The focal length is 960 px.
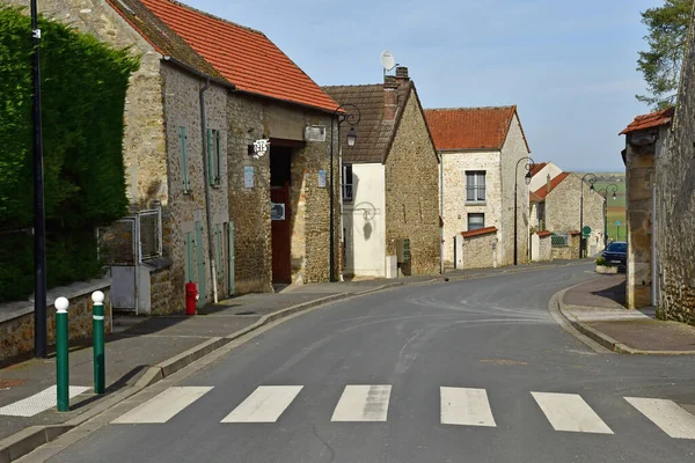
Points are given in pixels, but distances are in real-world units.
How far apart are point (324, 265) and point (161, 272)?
13881mm

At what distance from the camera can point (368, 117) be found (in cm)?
4022

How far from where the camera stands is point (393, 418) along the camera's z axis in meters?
9.05

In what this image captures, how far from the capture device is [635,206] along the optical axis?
21.6 metres

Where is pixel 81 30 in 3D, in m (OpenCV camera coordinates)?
(-5.75, -4.35, 20.80)

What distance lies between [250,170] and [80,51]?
40.8 ft

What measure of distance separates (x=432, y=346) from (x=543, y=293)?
627 inches

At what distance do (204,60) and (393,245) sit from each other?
1705 cm

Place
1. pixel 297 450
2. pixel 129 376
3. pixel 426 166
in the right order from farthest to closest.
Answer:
pixel 426 166 > pixel 129 376 > pixel 297 450

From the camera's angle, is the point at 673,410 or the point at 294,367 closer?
the point at 673,410

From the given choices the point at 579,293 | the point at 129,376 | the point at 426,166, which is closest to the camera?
the point at 129,376

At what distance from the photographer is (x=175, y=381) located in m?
11.7

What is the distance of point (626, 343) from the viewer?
15.3m

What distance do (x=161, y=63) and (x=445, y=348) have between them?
368 inches

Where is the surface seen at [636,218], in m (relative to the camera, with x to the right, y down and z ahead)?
(6.52, -0.30, 21.70)

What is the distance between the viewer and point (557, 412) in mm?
9492

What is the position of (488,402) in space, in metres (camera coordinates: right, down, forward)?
(1.47, 1.78, 10.04)

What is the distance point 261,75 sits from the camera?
96.2 feet

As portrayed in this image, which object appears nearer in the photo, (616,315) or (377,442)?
(377,442)

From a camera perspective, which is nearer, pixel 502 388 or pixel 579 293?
pixel 502 388

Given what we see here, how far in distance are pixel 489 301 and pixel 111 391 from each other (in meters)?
17.6

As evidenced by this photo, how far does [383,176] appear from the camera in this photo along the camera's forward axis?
1532 inches

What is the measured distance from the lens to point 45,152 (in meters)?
13.3
